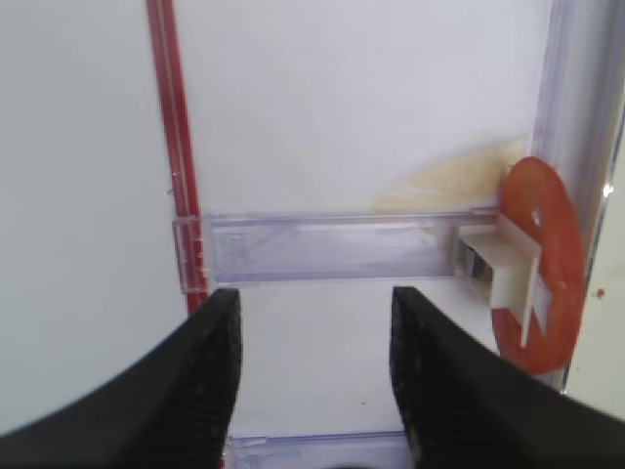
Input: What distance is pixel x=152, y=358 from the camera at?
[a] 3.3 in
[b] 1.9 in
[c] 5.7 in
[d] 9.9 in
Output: [a] 3.3 in
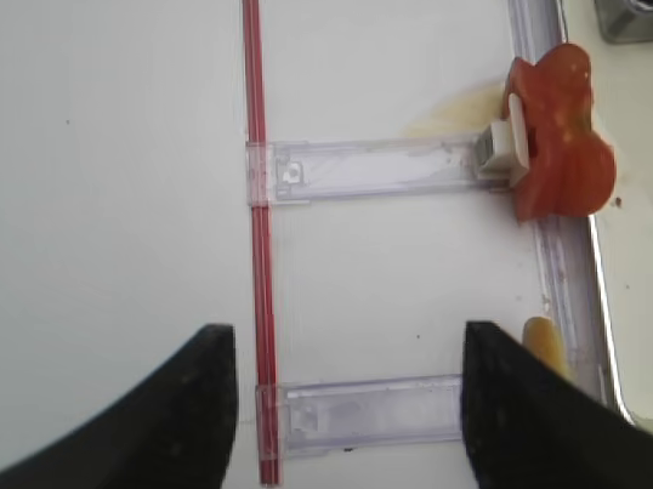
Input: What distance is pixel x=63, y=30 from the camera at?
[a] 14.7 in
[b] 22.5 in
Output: [a] 14.7 in
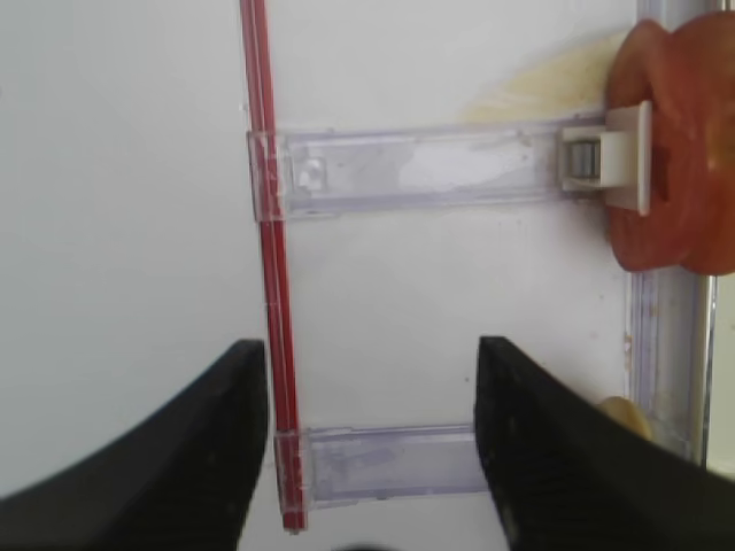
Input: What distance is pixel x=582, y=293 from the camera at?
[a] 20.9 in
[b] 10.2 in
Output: [b] 10.2 in
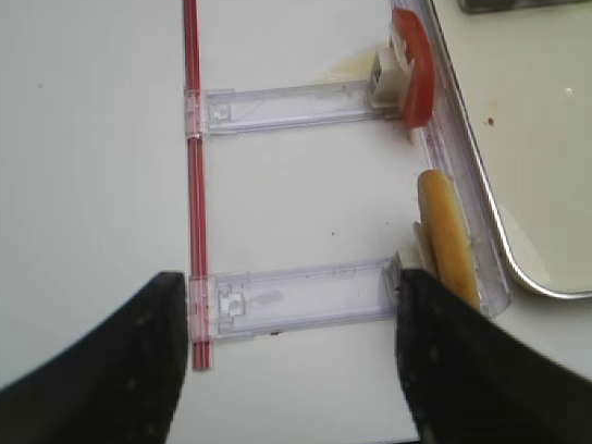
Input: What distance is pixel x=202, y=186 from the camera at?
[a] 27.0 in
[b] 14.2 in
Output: [b] 14.2 in
